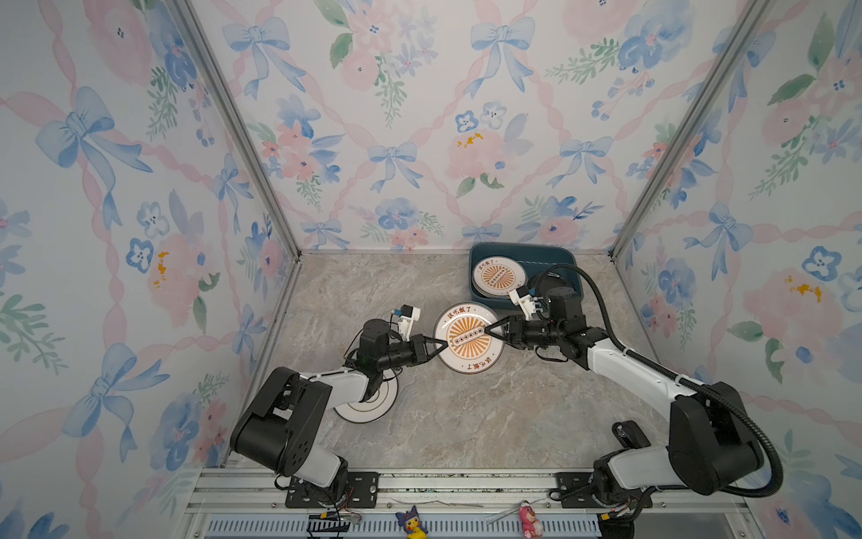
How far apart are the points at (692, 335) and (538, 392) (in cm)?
44.3
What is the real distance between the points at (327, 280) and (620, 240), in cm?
104.8
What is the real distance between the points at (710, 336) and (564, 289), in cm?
44.3
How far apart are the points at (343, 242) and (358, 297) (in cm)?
25.5
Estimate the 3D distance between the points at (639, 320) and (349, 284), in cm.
97.5
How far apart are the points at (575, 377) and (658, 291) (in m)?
0.399
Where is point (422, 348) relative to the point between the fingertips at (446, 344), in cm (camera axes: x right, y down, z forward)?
-5.8, 0.0, -6.4
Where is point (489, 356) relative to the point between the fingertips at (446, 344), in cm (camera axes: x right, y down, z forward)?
10.6, 2.7, -1.9
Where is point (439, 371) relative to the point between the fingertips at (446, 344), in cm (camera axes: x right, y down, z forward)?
-1.7, 9.3, 9.7
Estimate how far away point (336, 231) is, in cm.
120.0
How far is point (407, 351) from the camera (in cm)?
77.6
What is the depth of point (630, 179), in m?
1.041
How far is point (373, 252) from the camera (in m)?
1.243
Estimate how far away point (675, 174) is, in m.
0.976
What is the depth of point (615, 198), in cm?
109.6
